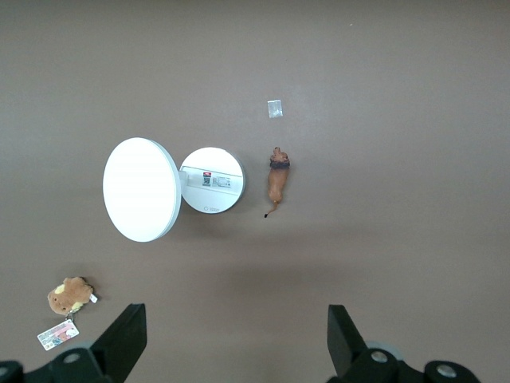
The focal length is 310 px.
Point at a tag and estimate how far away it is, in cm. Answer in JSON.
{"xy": [66, 330], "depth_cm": 62.6}
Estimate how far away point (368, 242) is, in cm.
56.8
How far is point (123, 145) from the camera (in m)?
0.344
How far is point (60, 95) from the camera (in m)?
0.583
